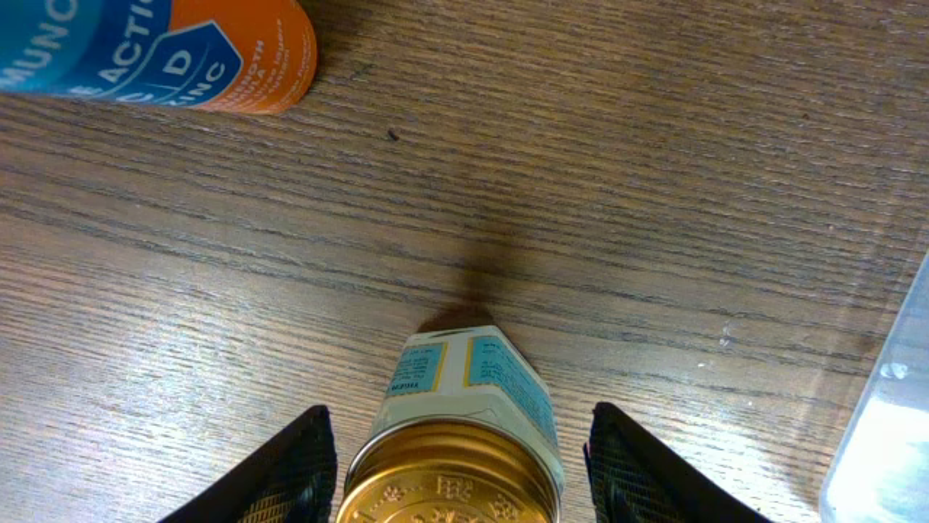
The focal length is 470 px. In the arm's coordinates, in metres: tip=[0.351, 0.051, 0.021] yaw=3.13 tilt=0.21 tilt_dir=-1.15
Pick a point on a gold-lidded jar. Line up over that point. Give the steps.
Gold-lidded jar: pixel (443, 471)
Spot straight below the gripper: (461, 429)
Offset right in the picture ≈ 0.000 m
Offset up in the picture ≈ 0.008 m, ignoring height (the point only appears below the landing spot because of the viewpoint)
Picture right, in the arm's axes = (cos(yaw), sin(yaw)) = (cos(3.13), sin(3.13)) = (-1.000, 0.012)
Picture up, in the arm's axes = (-sin(yaw), cos(yaw)) = (-0.012, -1.000)
Move = offset right × picture right + offset up × picture up = 0.000 × (-1.000, 0.012) + 0.008 × (-0.012, -1.000) = (0.000, -0.008) m
Target = tip + move = (0.351, 0.051) + (0.000, -0.008) = (0.351, 0.043) m
Distance to move = √(0.000² + (-0.008)²) = 0.008 m
Lined up before moving (within 0.02 m)? 0.008 < 0.02, so yes
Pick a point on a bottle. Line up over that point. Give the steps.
Bottle: pixel (214, 55)
Spot straight below the gripper: (461, 429)
Offset right in the picture ≈ -0.038 m
Offset up in the picture ≈ 0.070 m
Picture right, in the arm's axes = (cos(yaw), sin(yaw)) = (cos(3.13), sin(3.13)) = (-1.000, 0.012)
Picture up, in the arm's axes = (-sin(yaw), cos(yaw)) = (-0.012, -1.000)
Move = offset right × picture right + offset up × picture up = -0.038 × (-1.000, 0.012) + 0.070 × (-0.012, -1.000) = (0.037, -0.070) m
Target = tip + move = (0.351, 0.051) + (0.037, -0.070) = (0.388, -0.019) m
Distance to move = √(0.037² + (-0.070)²) = 0.079 m
Lined up before moving (within 0.02 m)? 0.079 ≥ 0.02, so no
